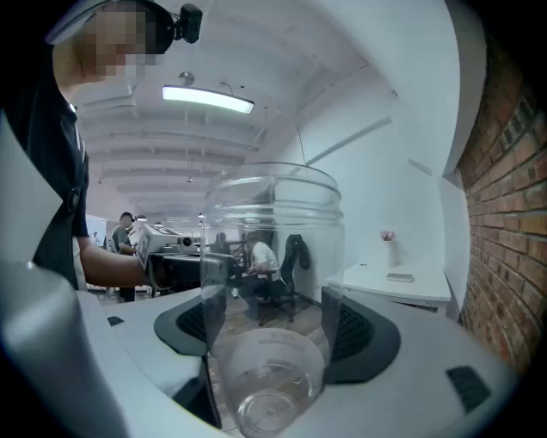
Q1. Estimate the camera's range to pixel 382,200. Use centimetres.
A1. I'd estimate 100.7 centimetres.

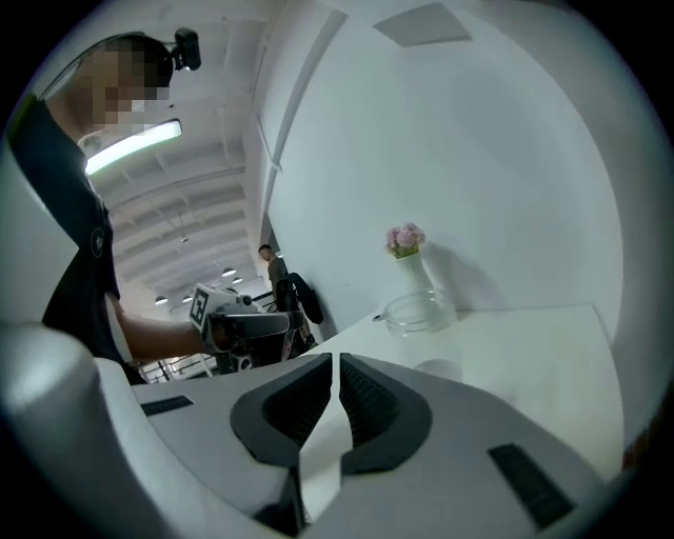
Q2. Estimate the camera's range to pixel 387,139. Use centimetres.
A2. I'd estimate 44.4 centimetres.

